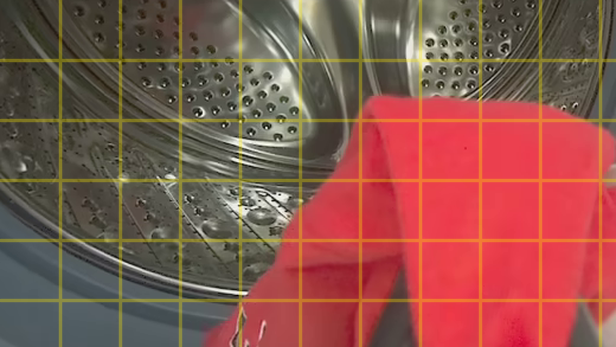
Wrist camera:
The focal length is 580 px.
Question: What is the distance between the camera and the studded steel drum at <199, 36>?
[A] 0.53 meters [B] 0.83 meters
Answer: A

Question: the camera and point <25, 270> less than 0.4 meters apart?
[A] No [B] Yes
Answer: B

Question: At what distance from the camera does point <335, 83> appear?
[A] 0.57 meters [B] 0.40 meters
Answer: A

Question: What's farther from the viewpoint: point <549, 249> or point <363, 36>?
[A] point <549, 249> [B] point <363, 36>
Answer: B

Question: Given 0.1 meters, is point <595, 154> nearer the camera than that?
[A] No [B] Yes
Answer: B

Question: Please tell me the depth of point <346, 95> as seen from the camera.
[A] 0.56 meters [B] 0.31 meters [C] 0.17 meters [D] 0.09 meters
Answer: A

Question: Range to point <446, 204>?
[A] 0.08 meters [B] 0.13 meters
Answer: A

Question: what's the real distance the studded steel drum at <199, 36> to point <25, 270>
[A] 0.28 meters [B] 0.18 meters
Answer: A

